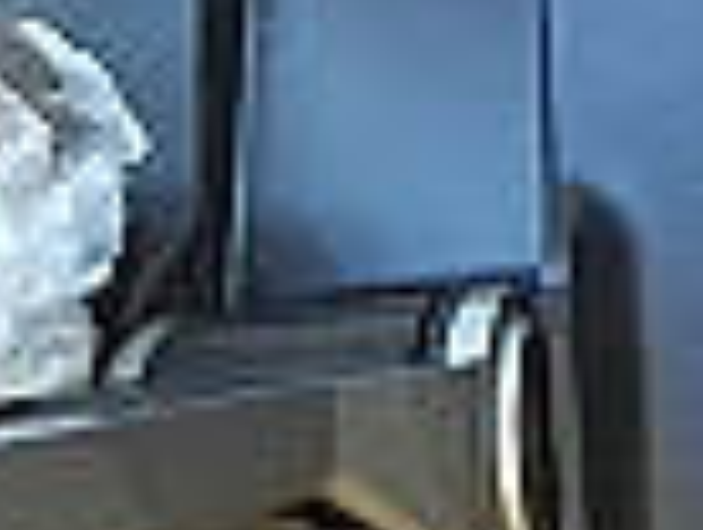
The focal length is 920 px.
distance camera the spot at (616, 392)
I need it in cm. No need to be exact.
Maybe 37 cm.

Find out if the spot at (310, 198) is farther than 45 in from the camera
No.

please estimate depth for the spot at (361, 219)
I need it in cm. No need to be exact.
That's 47 cm.

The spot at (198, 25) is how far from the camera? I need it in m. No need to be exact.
I'd say 0.51 m.

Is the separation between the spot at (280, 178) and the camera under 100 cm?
Yes.

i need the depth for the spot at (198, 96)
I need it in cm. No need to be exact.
The depth is 51 cm.

